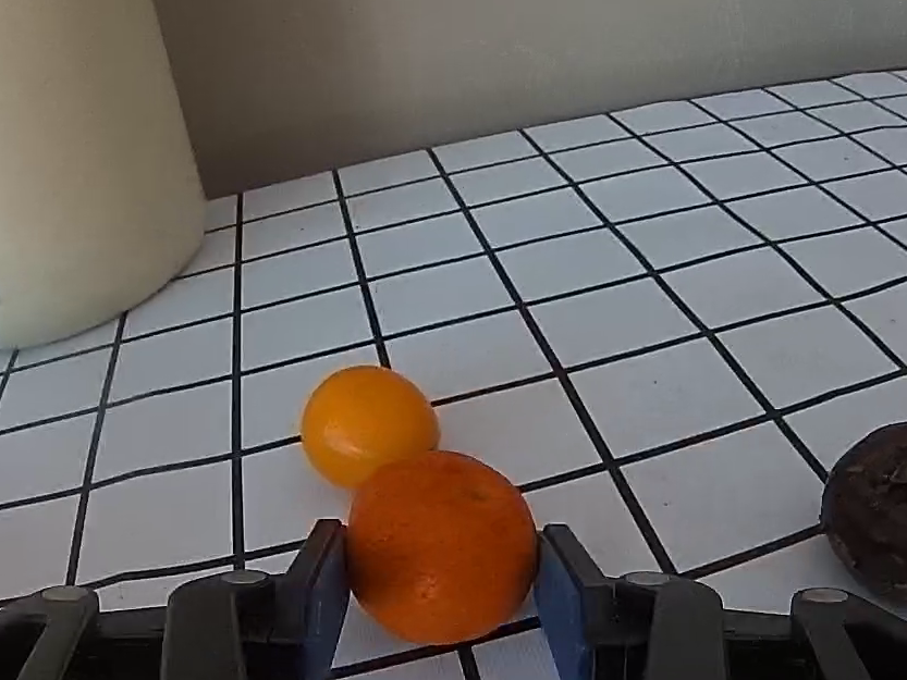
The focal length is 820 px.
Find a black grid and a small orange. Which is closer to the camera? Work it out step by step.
Black grid: pixel (660, 310), depth ≈ 25.3 cm
Small orange: pixel (442, 536), depth ≈ 13.8 cm
Depths: 13.8 < 25.3
Closer to the camera: small orange
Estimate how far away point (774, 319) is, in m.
0.240
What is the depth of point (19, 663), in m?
0.081
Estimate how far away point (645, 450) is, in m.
0.203
